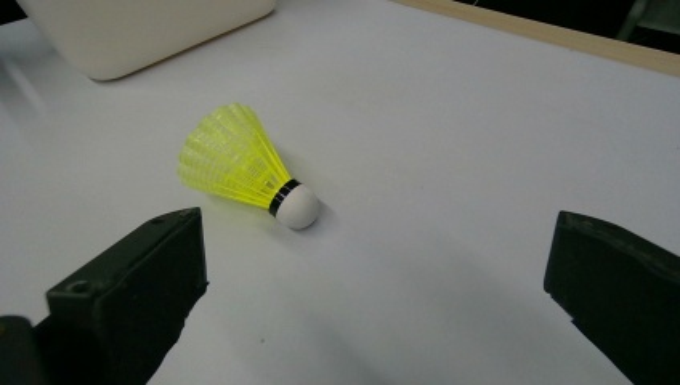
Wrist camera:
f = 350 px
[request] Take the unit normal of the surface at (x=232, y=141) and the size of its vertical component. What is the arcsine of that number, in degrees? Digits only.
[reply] 49
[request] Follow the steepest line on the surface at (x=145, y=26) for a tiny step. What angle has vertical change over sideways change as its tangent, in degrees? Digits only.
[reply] 86
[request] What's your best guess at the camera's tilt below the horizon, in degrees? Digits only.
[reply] 48
